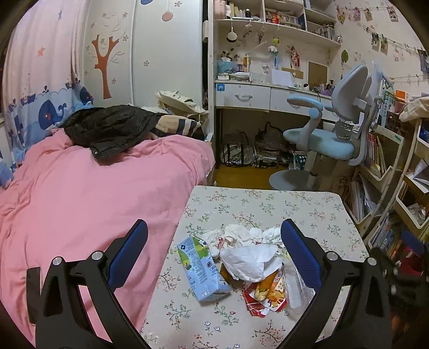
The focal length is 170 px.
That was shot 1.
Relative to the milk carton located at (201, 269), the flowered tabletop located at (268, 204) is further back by 21 centimeters.
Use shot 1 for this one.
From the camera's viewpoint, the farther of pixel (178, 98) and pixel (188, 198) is pixel (178, 98).
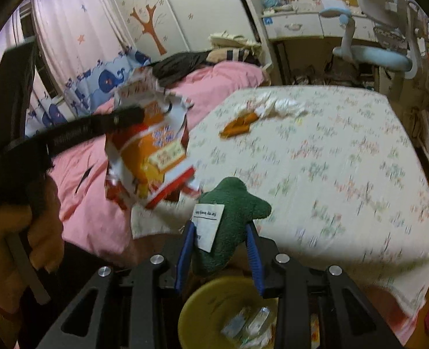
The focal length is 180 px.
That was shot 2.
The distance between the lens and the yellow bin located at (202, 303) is 31 centimeters.
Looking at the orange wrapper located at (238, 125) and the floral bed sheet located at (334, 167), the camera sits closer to the floral bed sheet.
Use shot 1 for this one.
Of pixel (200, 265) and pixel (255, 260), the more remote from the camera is pixel (200, 265).
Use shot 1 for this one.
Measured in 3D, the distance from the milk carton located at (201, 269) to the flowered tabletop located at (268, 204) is 28 centimeters.
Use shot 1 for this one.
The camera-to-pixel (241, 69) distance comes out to 130 centimeters.
